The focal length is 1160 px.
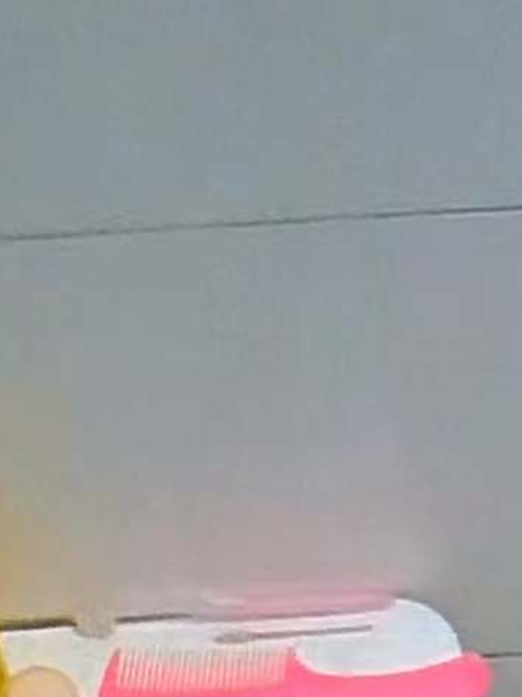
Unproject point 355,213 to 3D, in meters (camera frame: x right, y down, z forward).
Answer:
(0.044, -0.062, 0.559)

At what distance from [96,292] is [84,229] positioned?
49 millimetres

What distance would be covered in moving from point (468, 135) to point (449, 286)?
11.9 cm

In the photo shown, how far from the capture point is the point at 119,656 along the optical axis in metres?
0.644

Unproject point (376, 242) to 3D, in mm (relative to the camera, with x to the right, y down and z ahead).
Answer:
(56, -50, 577)

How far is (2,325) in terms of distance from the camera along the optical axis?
0.619m

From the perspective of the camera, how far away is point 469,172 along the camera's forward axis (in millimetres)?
533

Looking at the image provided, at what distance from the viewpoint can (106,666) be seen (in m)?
0.636

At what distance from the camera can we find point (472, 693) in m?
0.603

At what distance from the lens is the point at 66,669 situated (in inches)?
25.13

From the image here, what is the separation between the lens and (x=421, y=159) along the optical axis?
0.521 metres

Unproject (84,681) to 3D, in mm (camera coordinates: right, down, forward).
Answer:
(-99, 185, 630)

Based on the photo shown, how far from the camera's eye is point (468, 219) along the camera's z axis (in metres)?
0.564

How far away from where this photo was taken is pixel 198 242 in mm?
579
